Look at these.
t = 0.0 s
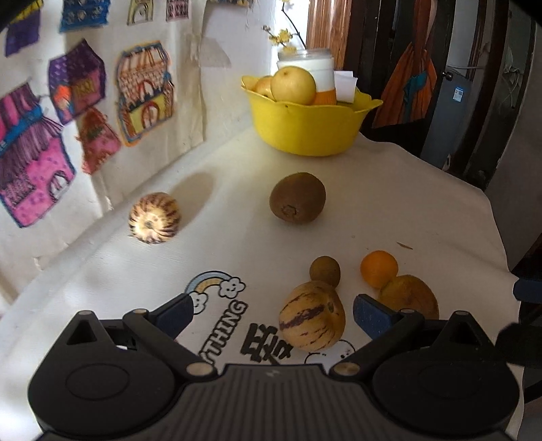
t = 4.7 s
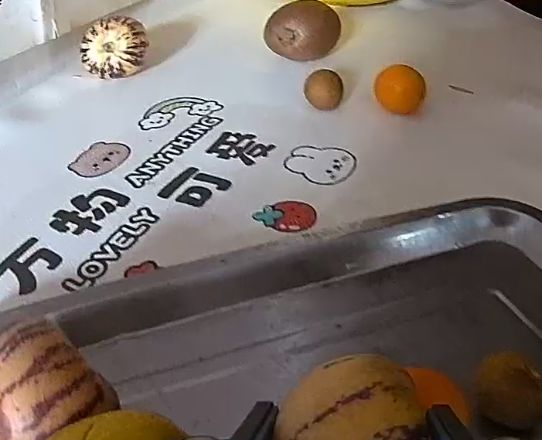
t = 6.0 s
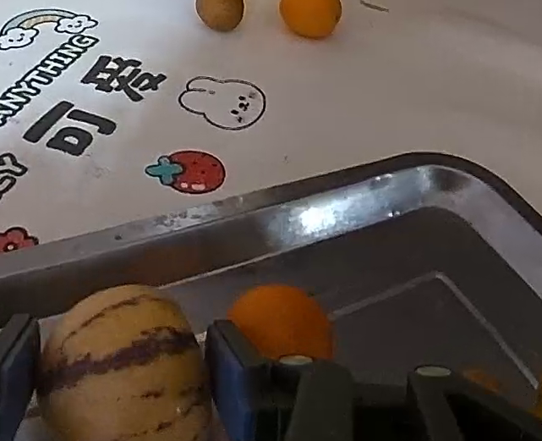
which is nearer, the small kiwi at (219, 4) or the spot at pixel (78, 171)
spot at pixel (78, 171)
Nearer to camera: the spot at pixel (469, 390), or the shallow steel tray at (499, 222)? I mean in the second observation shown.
spot at pixel (469, 390)
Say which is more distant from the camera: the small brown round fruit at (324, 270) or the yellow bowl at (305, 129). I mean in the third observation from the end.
yellow bowl
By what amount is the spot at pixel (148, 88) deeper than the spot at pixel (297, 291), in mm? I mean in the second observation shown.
165
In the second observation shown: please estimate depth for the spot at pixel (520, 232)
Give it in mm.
273
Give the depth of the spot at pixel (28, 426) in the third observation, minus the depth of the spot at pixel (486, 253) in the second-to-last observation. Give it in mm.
-105
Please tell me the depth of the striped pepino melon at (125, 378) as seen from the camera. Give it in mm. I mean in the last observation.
120
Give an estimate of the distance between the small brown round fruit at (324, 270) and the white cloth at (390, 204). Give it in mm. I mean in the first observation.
169
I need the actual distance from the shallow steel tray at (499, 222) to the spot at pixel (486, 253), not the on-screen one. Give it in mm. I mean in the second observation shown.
20
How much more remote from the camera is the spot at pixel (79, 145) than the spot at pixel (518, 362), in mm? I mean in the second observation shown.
174
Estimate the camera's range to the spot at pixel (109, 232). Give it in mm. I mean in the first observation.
229
